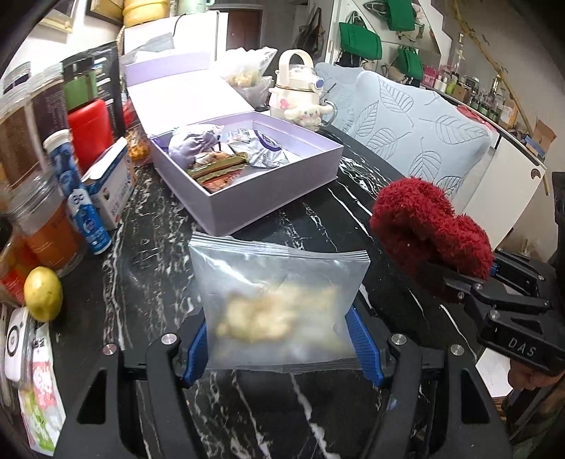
* **distance from camera to the spot at (154, 329):** 15.0 centimetres
* **the spot at (245, 91)/the spot at (180, 207) farther from lens:** the spot at (245, 91)
* **farther one between the spot at (177, 245) and the spot at (320, 175):** the spot at (320, 175)
* **depth to the spot at (280, 309):** 9.9 centimetres
* **the spot at (307, 189) camera distance:** 29.1 centimetres
* **true distance the spot at (180, 207) to the spot at (245, 91):** 42.6 centimetres
